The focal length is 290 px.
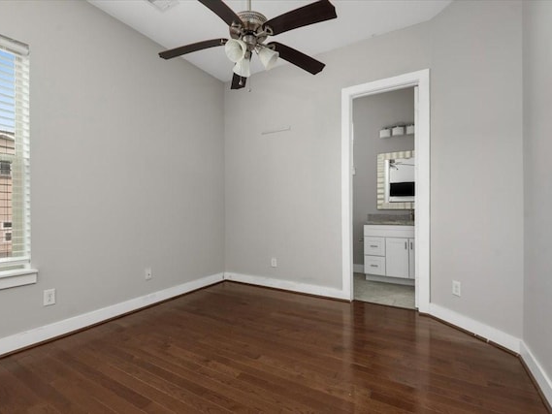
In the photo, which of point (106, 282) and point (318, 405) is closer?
point (318, 405)

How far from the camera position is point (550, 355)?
1.71m

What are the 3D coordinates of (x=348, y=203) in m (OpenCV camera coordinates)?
(0.84, -0.05, 3.37)

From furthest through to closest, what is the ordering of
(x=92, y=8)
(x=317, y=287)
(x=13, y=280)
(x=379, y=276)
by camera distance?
(x=379, y=276)
(x=317, y=287)
(x=92, y=8)
(x=13, y=280)

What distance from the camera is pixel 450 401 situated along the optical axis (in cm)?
166

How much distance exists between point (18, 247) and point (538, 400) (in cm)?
365

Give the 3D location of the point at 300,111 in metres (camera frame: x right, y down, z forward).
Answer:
(0.31, -1.23, 3.70)

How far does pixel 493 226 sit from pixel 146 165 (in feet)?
11.1

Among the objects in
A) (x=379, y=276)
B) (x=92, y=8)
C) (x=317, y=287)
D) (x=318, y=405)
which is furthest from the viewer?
(x=379, y=276)

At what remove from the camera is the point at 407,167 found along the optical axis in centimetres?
467

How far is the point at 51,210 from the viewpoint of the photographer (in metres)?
2.34

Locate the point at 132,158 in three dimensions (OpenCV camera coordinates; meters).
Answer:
(-1.55, -0.52, 3.02)

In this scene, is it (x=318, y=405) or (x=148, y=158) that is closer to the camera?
(x=318, y=405)

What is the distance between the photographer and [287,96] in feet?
12.5

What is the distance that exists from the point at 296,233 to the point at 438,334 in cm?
183

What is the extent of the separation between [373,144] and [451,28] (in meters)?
2.30

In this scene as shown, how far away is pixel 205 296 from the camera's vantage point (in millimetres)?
3574

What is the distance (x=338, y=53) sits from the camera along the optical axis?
3450mm

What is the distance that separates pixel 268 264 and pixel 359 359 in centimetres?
202

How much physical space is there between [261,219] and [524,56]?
9.97 feet

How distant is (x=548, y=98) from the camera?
179cm

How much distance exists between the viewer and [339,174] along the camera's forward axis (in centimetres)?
344
